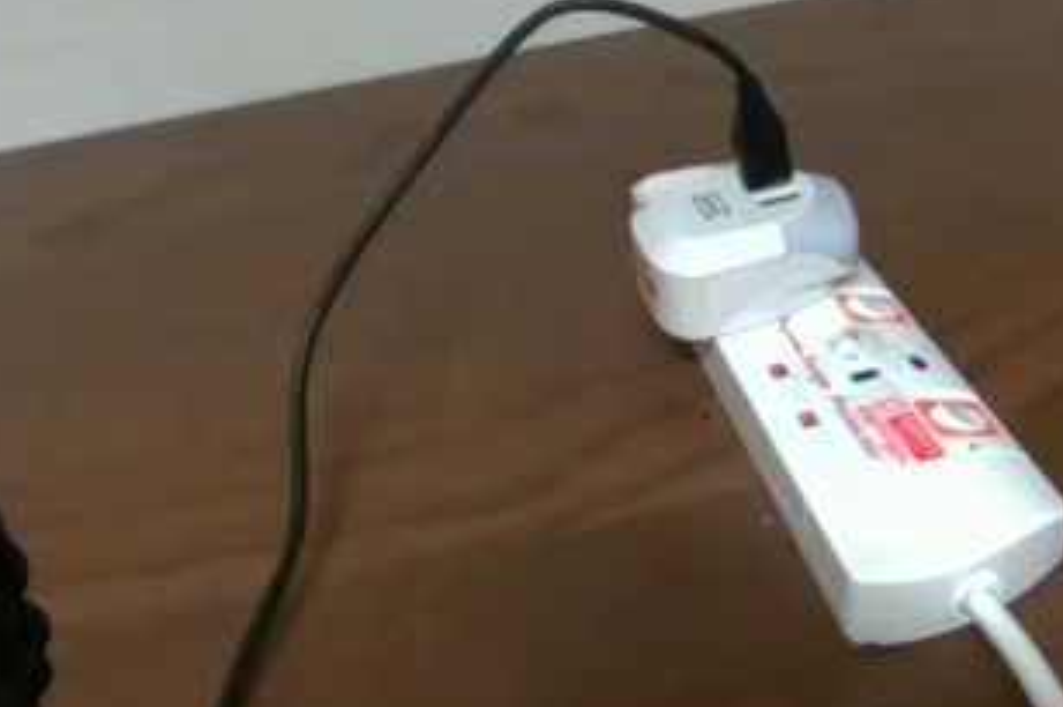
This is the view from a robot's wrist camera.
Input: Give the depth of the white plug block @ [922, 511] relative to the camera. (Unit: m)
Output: It's roughly 0.281 m from the lens.
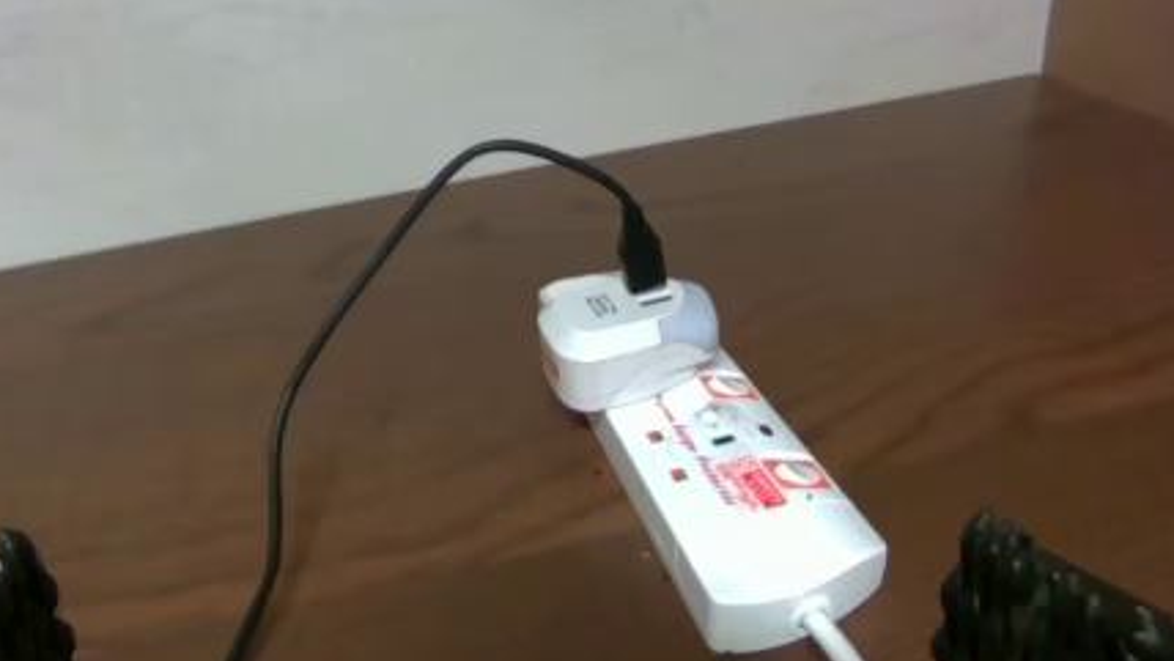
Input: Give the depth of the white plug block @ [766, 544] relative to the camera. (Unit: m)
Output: It's roughly 0.281 m from the lens.
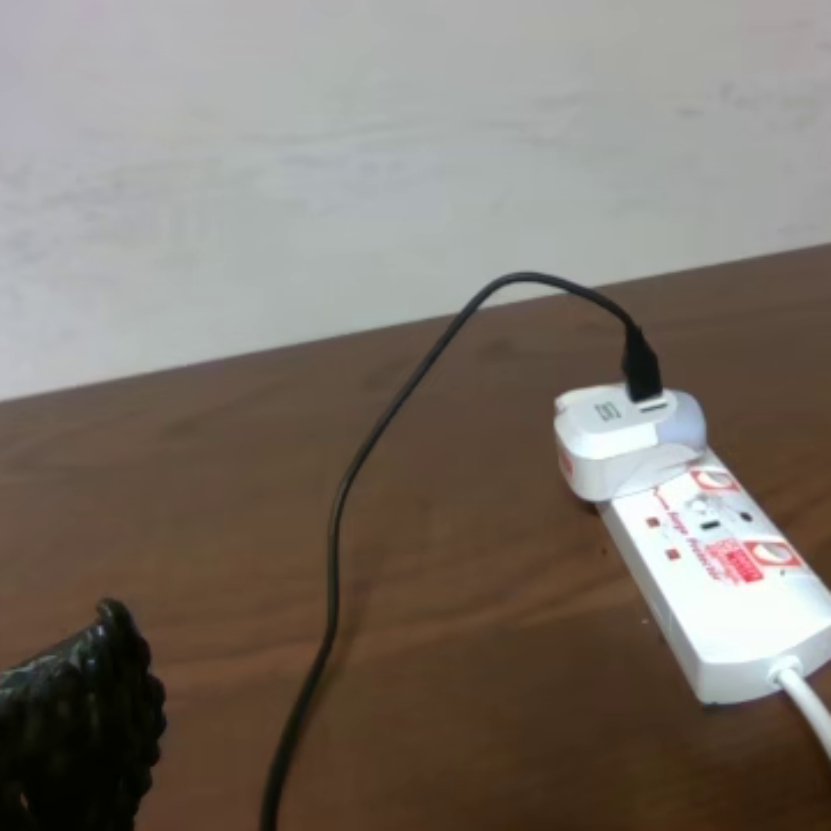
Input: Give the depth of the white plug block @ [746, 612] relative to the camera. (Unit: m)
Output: It's roughly 0.281 m from the lens.
